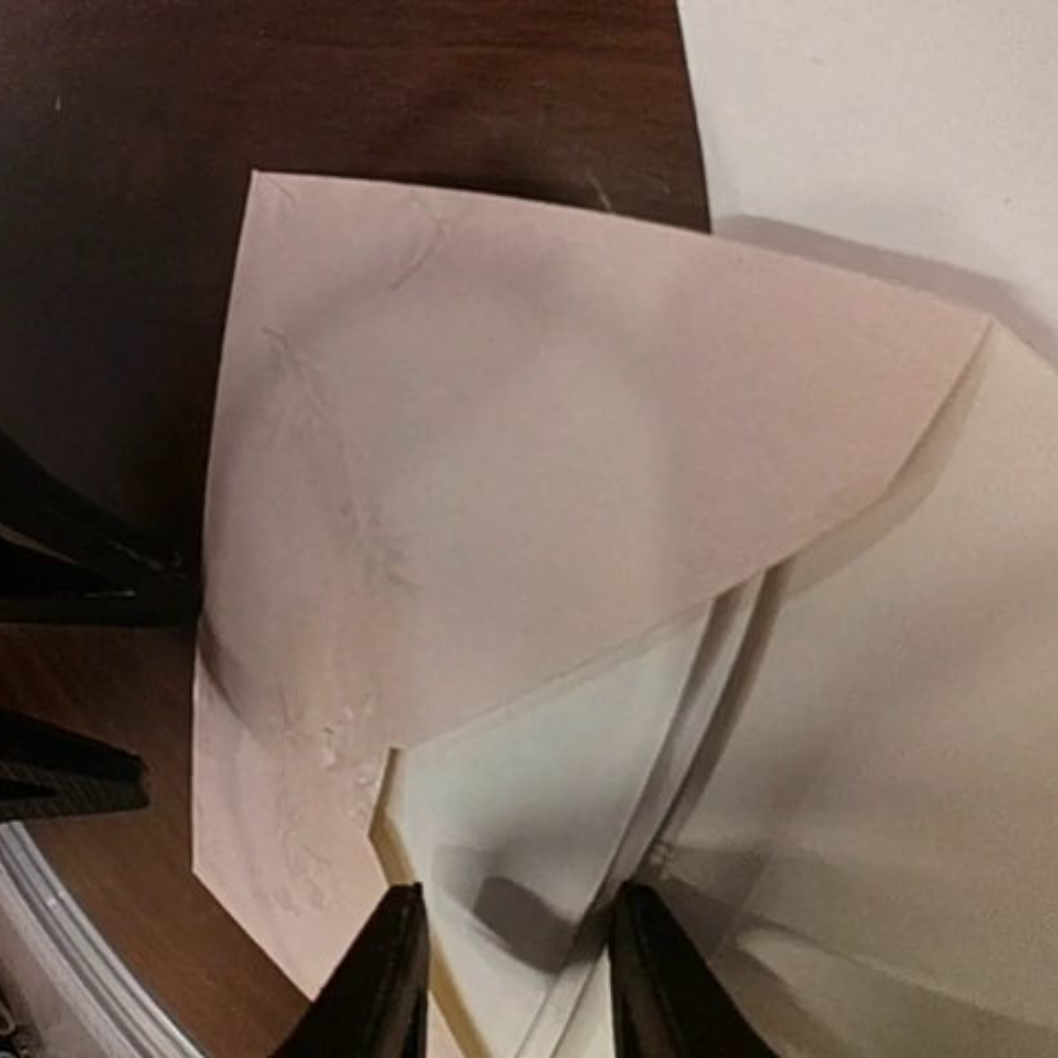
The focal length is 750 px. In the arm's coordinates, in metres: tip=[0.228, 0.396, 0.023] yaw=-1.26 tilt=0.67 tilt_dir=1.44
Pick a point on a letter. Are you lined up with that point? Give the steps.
Letter: pixel (541, 838)
Where the gripper would land if lowered straight down: (539, 906)
Gap right in the image ~ 0.000 m
Gap up in the image ~ 0.012 m
Image right, in the arm's axes = (cos(yaw), sin(yaw)) = (cos(-1.26), sin(-1.26)) = (0.306, -0.952)
Image up, in the arm's axes = (-sin(yaw), cos(yaw)) = (0.952, 0.306)
Move = gap right * image right + gap up * image up = 0.000 * (0.306, -0.952) + 0.012 * (0.952, 0.306) = (0.011, 0.004) m
New position = tip + move = (0.228, 0.396) + (0.011, 0.004) = (0.239, 0.400) m
Length of the move = sqrt(0.011**2 + 0.004**2) = 0.012 m
Lined up (within 0.02 m)? 0.012 < 0.02, so yes
